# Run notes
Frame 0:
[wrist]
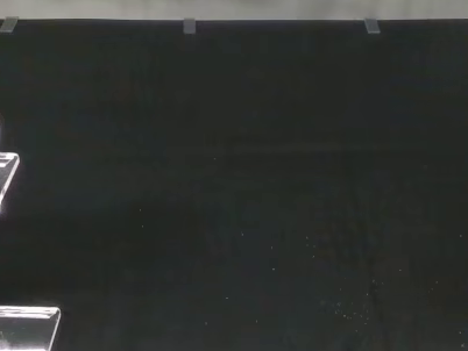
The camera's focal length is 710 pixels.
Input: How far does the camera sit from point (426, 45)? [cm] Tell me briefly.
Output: It's roughly 101.3 centimeters from the lens.
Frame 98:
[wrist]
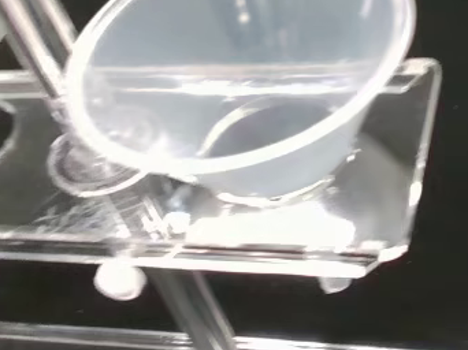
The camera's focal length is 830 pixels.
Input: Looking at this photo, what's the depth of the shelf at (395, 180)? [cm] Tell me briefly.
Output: It's roughly 21.4 centimeters from the lens.
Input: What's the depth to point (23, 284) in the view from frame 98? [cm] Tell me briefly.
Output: Its depth is about 49.6 centimeters.
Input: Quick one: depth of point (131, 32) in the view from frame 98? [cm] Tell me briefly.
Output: Maybe 23.6 centimeters.
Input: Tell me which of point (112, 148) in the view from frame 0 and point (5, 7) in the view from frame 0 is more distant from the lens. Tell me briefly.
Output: Looks like point (5, 7) in the view from frame 0.
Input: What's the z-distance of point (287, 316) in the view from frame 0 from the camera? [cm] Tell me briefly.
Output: 62.8 centimeters.
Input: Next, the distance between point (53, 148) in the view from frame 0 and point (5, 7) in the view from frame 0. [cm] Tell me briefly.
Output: It's about 51.8 centimeters.
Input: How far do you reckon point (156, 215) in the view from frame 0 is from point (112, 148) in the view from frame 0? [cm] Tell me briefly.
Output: My estimate is 12.7 centimeters.
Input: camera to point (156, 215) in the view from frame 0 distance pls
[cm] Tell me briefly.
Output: Roughly 72.7 centimeters from the viewpoint.
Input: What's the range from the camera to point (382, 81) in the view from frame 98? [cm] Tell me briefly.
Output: 18.5 centimeters from the camera.
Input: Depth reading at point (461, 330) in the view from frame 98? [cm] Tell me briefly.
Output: It's roughly 39.0 centimeters from the lens.
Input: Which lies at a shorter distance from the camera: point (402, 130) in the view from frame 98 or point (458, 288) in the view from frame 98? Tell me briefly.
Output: Looks like point (402, 130) in the view from frame 98.
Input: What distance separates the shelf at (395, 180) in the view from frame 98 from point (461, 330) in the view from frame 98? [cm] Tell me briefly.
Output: Close to 20.2 centimeters.
